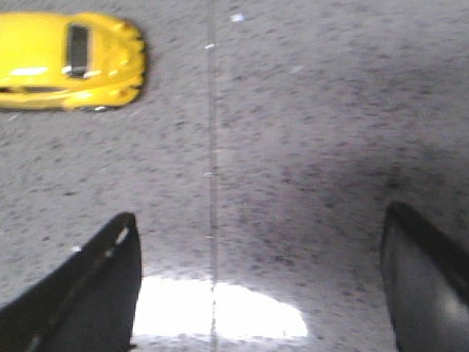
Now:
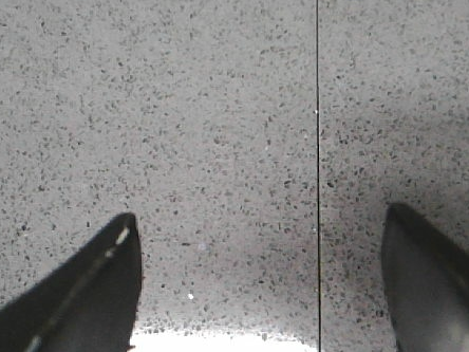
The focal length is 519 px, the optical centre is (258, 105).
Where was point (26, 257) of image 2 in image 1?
out of view
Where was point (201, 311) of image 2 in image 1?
hidden
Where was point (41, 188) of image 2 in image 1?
out of view
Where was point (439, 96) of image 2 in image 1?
[342, 25]
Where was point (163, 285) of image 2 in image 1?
[43, 238]
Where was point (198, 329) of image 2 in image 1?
hidden
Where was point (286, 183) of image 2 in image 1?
[177, 124]
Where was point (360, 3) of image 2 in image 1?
out of view
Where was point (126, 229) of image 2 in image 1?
on the gripper
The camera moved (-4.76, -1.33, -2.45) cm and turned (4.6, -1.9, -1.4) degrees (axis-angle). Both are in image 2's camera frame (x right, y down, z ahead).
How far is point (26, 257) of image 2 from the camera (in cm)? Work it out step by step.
In image 1: out of view, so can't triangulate
Depth by eye ≈ 29.2 cm
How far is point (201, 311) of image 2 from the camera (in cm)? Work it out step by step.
In image 1: hidden, so can't triangulate
Depth by eye ≈ 27.1 cm
